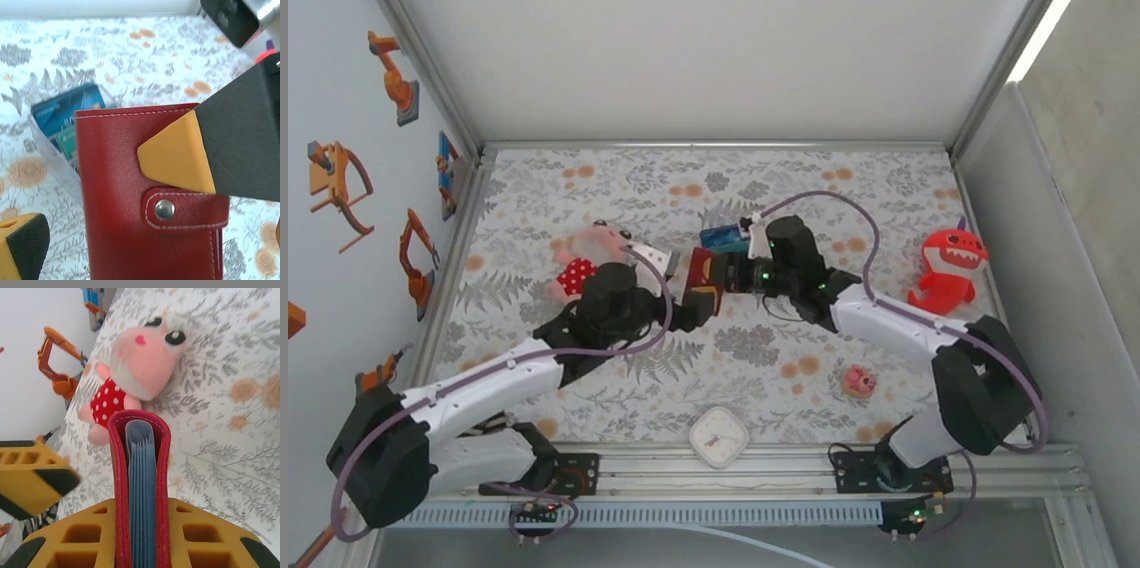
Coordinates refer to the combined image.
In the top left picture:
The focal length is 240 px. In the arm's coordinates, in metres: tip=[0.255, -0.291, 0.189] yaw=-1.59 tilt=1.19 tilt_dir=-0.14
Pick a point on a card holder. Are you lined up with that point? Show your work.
Card holder: at (117, 232)
Where the gripper would land if it went straight down: (142, 248)
Gap right in the image ~ -0.013 m
Gap up in the image ~ 0.007 m
Image right, in the arm's axes = (cos(yaw), sin(yaw)) = (cos(-1.59), sin(-1.59)) = (-0.019, -1.000)
Image up, in the arm's axes = (-sin(yaw), cos(yaw)) = (1.000, -0.019)
Move = gap right * image right + gap up * image up = -0.013 * (-0.019, -1.000) + 0.007 * (1.000, -0.019) = (0.007, 0.013) m
Goal = tip + move = (0.255, -0.291) + (0.007, 0.013) = (0.262, -0.278) m
Length of the move = sqrt(0.007**2 + 0.013**2) = 0.015 m
Lined up (within 0.02 m)? 0.015 < 0.02, so yes
